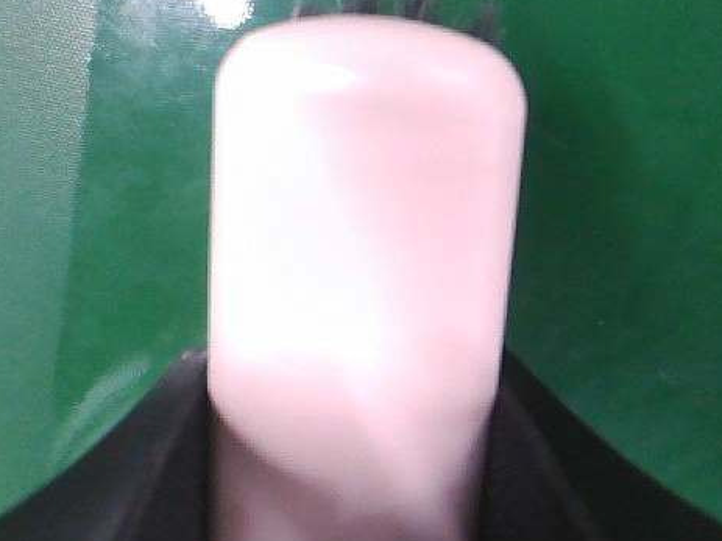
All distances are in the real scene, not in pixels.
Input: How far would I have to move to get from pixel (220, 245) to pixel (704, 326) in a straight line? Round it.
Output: 17 centimetres
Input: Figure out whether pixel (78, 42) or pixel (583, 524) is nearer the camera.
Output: Pixel (583, 524)
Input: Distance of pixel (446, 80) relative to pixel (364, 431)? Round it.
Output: 4 centimetres
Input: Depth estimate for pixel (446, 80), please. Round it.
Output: 10 centimetres
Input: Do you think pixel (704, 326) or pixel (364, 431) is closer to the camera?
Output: Pixel (364, 431)
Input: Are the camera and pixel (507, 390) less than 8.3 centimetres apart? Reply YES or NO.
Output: NO
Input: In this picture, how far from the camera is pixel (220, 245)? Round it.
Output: 11 centimetres
